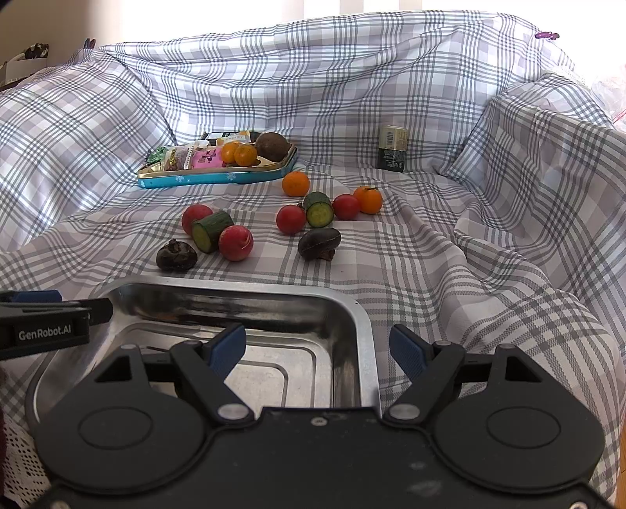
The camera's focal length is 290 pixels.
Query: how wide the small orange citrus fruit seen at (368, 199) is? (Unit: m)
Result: ~0.033 metres
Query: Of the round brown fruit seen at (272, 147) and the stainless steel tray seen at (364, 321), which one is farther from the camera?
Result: The round brown fruit
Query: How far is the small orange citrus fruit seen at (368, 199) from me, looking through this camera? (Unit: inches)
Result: ~14.5 inches
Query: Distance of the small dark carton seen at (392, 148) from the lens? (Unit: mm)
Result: ~531 millimetres
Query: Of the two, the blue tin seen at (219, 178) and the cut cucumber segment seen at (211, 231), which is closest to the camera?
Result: The cut cucumber segment
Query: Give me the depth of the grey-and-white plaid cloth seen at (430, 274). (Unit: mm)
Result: ~281 millimetres
